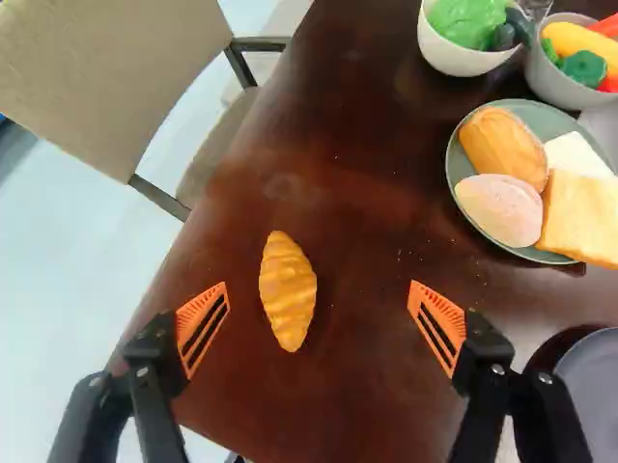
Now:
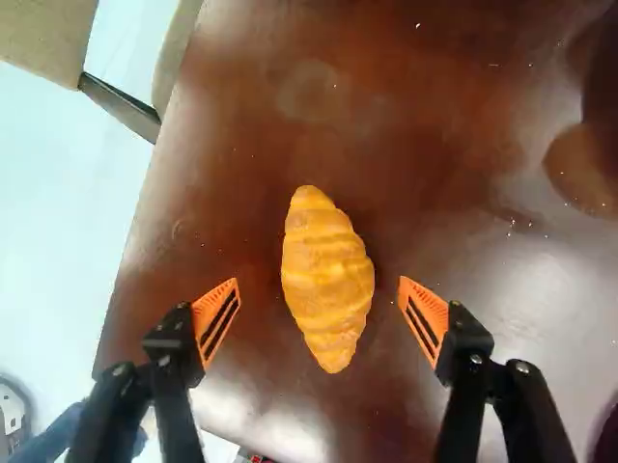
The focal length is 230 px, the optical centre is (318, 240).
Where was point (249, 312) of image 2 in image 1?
[235, 316]
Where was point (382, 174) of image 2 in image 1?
[322, 226]
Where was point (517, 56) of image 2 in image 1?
[387, 170]
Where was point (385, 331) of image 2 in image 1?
[329, 327]
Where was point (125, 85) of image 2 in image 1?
hidden
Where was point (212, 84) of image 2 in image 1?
[230, 182]
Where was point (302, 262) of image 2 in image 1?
[271, 269]
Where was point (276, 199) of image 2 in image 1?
[260, 241]
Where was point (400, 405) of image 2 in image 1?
[344, 392]
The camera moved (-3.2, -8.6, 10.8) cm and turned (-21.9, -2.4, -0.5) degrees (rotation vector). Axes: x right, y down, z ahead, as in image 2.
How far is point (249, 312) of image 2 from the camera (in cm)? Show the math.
In image 1: (235, 316)
Lens distortion: small
Without the rotation = (235, 316) rotated by (21.9, 2.4, 0.5) degrees = (249, 224)
Shift in y = 224 - 312 = -88 px
Pixels from centre = 224 - 240 = -16 px
Depth = (focal length * move down - pixels from centre * move ahead) / shift = (230 * (-8.6) - (-16) * 10.8) / (-88) = (-1978 - (-172.8)) / (-88) = -1805.2 / (-88) = 20.5 cm
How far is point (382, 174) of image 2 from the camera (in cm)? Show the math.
In image 1: (322, 226)
Lens distortion: small
Without the rotation = (322, 226) rotated by (21.9, 2.4, 0.5) degrees = (333, 131)
Shift in x = 333 - 382 = -49 px
Pixels from centre = 333 - 318 = 15 px
Depth = (focal length * move right - pixels from centre * move ahead) / shift = (230 * (-3.2) - 15 * 10.8) / (-49) = (-736 - 162) / (-49) = -898 / (-49) = 18.3 cm
